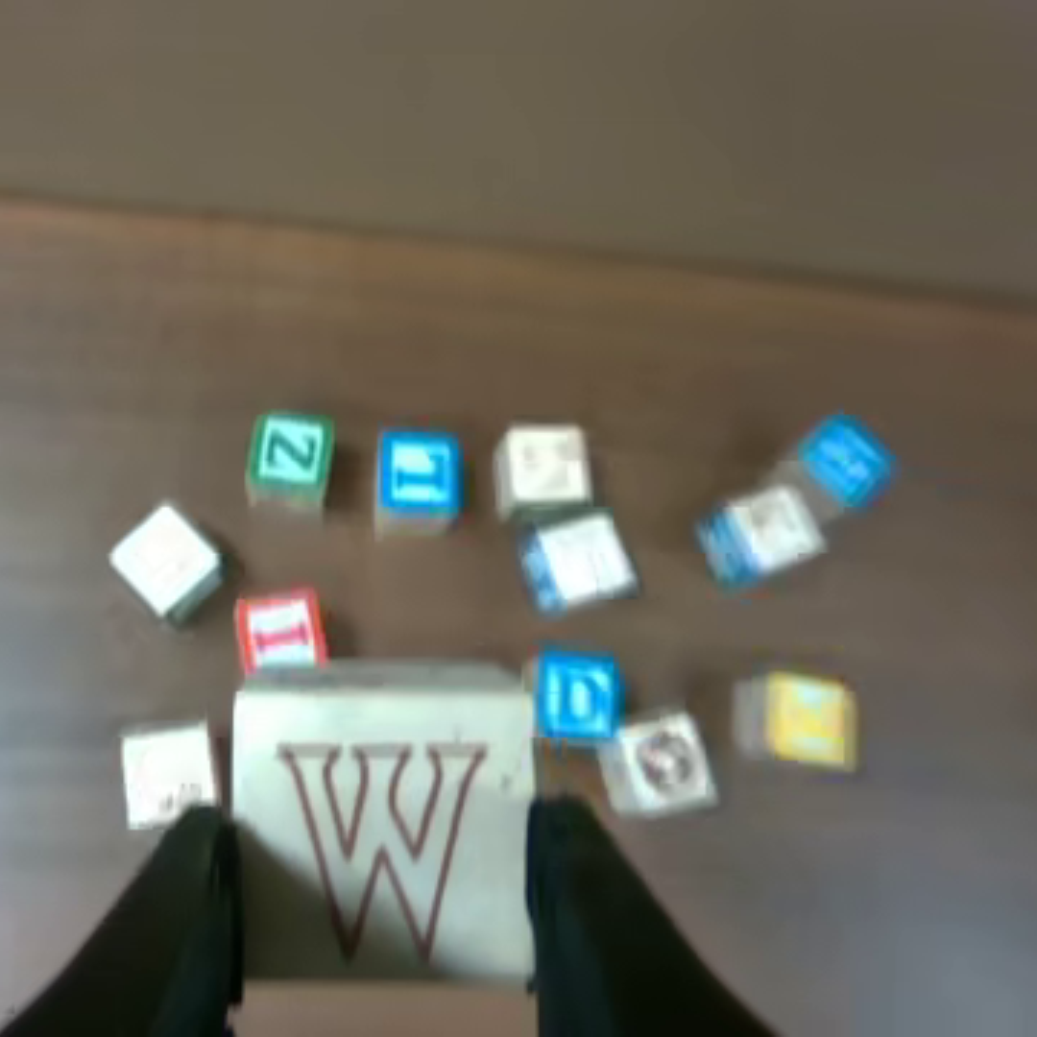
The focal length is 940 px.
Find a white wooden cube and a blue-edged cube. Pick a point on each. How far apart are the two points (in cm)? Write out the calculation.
White wooden cube: at (168, 563), depth ≈ 35.1 cm
Blue-edged cube: at (419, 456), depth ≈ 37.2 cm
Gap across the image ≈ 10.3 cm
Depth gap = 37.2 − 35.1 = 2.1 cm
Total distance = √(gap across the image² + depth gap²) = √(10.3² + 2.1²) = 10.5 cm
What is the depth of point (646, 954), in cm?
6.3
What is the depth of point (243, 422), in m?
0.41
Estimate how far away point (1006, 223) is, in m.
0.40
